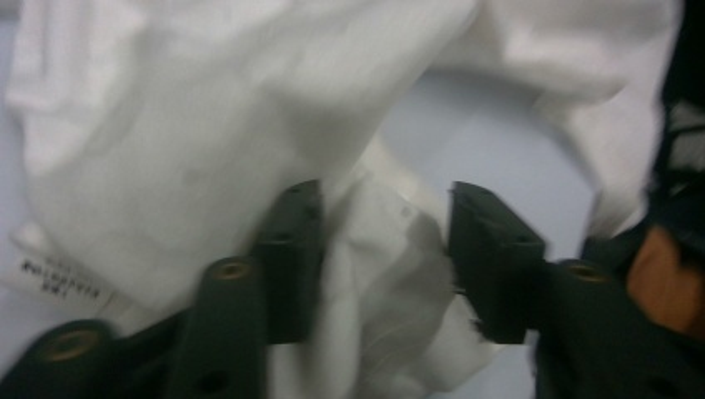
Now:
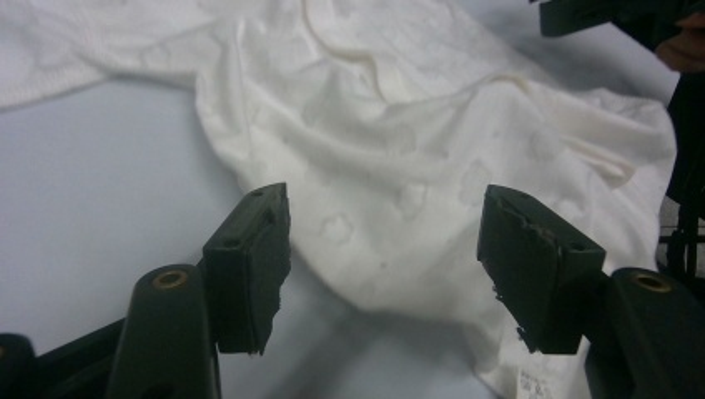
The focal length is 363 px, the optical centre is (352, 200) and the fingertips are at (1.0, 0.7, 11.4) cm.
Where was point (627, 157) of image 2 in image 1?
[618, 41]
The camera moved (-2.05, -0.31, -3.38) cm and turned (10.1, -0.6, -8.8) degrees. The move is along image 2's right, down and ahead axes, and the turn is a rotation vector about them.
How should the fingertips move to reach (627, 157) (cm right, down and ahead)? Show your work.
Same point in image 1: (618, 41)
Lens distortion: small
Corrected for the turn = (618, 41) rotated by (-10.1, 0.6, 8.8) degrees = (626, 151)
Shift in y = 151 - 157 = -6 px, too small to triangulate
Depth by eye ≈ 21.3 cm
Right of the camera ≈ 16.4 cm
Down from the camera ≈ -2.6 cm
Offset = (right, down, depth) - fingertips = (16.4, -2.6, 21.3) - (1.0, 0.7, 11.4) = (15.4, -3.3, 9.9) cm
Would closing now pinch that exact spot? no
